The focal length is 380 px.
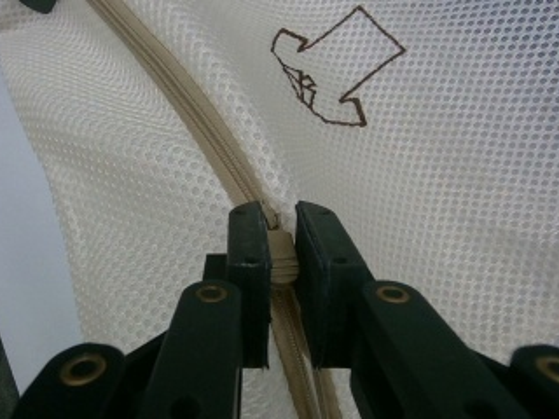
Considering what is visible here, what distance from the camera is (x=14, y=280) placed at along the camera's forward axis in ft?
0.52

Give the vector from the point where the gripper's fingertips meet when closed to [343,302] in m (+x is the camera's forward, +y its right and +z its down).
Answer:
(-0.037, 0.014, 0.012)

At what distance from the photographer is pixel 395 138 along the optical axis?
7.13 inches

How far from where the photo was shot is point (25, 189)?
172mm

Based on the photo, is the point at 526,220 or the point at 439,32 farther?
the point at 439,32

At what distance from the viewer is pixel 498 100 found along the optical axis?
177 mm

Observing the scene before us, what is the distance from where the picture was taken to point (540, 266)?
15.7cm

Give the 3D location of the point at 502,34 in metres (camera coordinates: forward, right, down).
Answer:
(0.179, 0.100, -0.079)

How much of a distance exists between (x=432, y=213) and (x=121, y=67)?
0.485 ft

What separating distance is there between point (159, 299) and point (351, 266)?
61 millimetres

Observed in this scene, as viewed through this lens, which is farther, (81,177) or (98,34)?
(98,34)

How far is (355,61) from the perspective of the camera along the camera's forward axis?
0.19 m

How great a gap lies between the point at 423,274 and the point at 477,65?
0.10 m

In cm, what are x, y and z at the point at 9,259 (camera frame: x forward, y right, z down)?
(16.1, -12.2, 2.3)

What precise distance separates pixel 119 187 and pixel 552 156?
0.17 metres

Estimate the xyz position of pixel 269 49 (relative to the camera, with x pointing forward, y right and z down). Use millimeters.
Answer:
(194, -5, -82)

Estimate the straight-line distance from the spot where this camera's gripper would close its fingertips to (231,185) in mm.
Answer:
19

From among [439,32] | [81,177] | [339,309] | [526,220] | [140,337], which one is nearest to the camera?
[339,309]

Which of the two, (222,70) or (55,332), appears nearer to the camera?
(222,70)

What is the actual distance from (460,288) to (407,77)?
0.10 metres

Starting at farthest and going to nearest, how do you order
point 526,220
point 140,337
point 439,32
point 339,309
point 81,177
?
point 439,32
point 526,220
point 81,177
point 140,337
point 339,309

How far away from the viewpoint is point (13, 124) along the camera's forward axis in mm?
183

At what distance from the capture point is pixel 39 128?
14.8 centimetres

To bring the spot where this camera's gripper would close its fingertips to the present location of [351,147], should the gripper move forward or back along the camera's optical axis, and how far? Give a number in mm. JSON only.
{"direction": "forward", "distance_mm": 68}

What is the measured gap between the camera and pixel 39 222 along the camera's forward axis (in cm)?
16.8

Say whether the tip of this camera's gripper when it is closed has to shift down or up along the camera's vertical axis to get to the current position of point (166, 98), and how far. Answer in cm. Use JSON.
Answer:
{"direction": "up", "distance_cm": 4.6}

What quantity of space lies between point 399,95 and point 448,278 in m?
0.09
